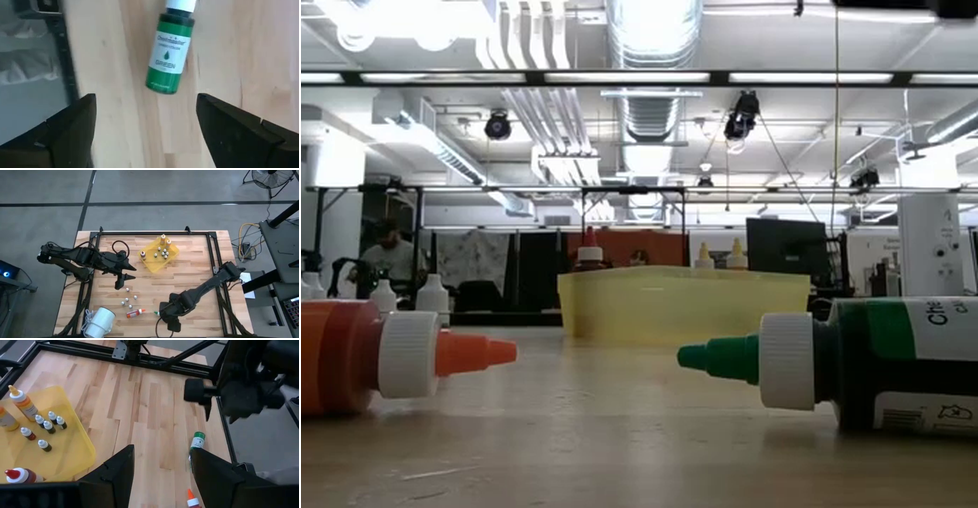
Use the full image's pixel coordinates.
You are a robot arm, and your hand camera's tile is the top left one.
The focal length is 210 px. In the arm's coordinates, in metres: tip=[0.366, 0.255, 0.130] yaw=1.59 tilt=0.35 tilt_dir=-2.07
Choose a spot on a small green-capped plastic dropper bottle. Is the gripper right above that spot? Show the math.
Small green-capped plastic dropper bottle: at (172, 46)
Spot straight below the gripper: (173, 70)
Error right in the picture ≈ -0.003 m
Error up in the picture ≈ 0.022 m
Picture right, in the arm's axes = (cos(yaw), sin(yaw)) = (cos(1.59), sin(1.59)) = (-0.019, 1.000)
Picture up, in the arm's axes = (-sin(yaw), cos(yaw)) = (-1.000, -0.019)
Move = error right × picture right + error up × picture up = -0.003 × (-0.019, 1.000) + 0.022 × (-1.000, -0.019) = (-0.022, -0.003) m
Goal = tip + move = (0.366, 0.255) + (-0.022, -0.003) = (0.344, 0.252) m
Length of the move = √((-0.022)² + (-0.003)²) = 0.022 m
Lined up (within 0.02 m)? 0.022 ≥ 0.02, so no
